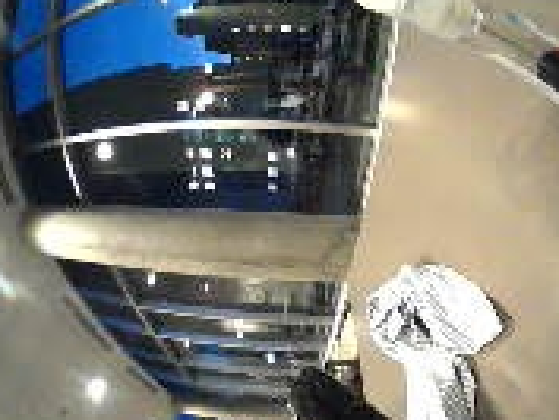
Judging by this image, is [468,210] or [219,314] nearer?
[468,210]

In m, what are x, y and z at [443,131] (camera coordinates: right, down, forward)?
(0.296, -0.153, 0.368)

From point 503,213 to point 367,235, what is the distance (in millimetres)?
608

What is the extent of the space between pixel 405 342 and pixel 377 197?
1.671 ft

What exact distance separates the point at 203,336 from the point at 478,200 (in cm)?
469.2

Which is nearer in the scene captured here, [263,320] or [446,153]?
[446,153]

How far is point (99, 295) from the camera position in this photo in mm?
3463

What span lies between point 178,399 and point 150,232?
5.989 metres

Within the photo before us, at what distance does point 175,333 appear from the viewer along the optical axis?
3951mm

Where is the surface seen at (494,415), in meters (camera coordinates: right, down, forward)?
(0.253, 0.250, 0.147)

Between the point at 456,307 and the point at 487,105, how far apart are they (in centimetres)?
29.7

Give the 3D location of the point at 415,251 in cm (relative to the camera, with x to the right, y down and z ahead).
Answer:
(28.9, 8.6, 45.5)

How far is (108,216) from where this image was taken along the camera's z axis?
2.057 metres

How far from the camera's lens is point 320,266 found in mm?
1857

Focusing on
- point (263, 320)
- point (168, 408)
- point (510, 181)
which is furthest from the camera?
point (168, 408)

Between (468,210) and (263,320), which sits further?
(263,320)

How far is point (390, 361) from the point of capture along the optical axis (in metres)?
0.494

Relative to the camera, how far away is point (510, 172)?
8.17 inches

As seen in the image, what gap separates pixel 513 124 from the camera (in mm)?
199

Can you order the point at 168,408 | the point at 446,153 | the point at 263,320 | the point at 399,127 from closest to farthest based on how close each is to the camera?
the point at 446,153, the point at 399,127, the point at 263,320, the point at 168,408

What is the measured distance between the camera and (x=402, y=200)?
0.543 metres

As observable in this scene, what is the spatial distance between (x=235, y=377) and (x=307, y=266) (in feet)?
16.757

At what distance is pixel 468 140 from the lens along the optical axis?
11.57 inches
